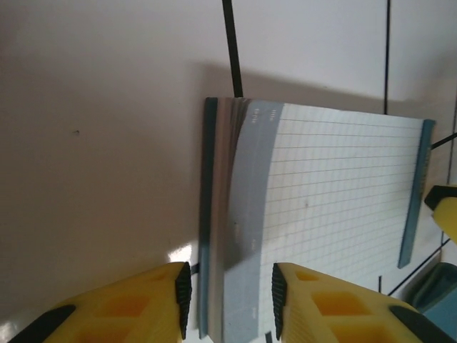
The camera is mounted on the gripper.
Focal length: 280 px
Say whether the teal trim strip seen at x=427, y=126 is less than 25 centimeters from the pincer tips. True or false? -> True.
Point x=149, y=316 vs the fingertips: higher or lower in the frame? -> Lower.
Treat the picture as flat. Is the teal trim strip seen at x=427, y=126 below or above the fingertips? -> Above.
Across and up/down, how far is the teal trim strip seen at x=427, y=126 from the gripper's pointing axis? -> Right 11.3 centimeters, up 2.5 centimeters.
